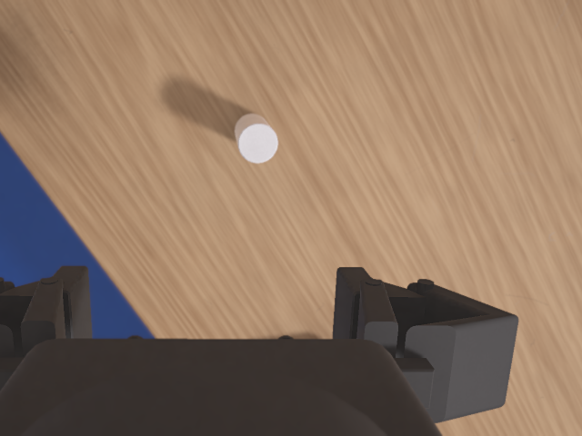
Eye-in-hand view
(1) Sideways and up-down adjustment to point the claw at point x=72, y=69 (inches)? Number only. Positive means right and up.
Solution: (-3, +3)
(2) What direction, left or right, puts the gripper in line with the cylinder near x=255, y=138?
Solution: right
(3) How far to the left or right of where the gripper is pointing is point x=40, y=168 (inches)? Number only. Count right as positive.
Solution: -4
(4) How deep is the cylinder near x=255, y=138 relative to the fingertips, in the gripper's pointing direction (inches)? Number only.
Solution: 4
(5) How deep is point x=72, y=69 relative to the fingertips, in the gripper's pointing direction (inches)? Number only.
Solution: 5
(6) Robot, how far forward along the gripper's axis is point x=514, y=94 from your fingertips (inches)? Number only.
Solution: 5
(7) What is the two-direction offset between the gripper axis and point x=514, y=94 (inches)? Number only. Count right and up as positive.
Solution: (+7, +2)
